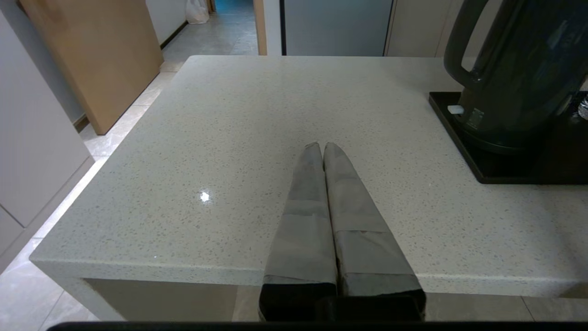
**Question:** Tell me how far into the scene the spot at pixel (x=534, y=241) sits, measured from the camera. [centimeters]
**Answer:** 35.3 cm.

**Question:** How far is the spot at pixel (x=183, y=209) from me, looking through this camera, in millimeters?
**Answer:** 396 mm.

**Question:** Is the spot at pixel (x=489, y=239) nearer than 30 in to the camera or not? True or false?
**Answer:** True.

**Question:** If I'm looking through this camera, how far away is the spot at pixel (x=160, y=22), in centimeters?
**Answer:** 326.2 cm.

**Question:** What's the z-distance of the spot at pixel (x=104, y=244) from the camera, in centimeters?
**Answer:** 35.8 cm.

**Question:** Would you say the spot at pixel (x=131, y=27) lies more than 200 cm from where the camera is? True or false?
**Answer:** True.

